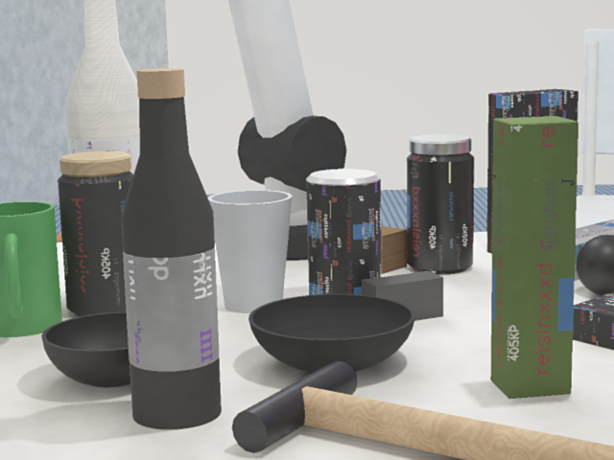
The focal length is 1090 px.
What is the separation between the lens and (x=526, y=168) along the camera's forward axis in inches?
28.39

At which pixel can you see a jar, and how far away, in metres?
[93, 229], 0.951 metres

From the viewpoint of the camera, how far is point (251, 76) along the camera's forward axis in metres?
1.155

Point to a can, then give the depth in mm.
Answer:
[342,230], 947 mm

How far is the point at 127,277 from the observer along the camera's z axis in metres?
0.706

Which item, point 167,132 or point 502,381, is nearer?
point 167,132

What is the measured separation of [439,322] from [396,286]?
0.164 feet

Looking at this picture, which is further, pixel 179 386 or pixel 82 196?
pixel 82 196

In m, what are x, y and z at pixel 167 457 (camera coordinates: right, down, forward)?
(-0.085, 0.139, 0.667)

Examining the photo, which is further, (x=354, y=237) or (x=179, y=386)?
(x=354, y=237)

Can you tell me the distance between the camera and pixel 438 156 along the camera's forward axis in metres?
1.078

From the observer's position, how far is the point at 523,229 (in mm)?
729

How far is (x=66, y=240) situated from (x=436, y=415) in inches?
17.13

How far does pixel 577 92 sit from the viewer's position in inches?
46.04

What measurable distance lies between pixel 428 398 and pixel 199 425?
0.528ft

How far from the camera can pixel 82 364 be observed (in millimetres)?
766

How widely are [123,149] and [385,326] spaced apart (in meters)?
0.322

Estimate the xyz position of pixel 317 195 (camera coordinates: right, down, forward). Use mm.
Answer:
(9, -31, 951)

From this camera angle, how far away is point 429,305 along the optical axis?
37.27 inches
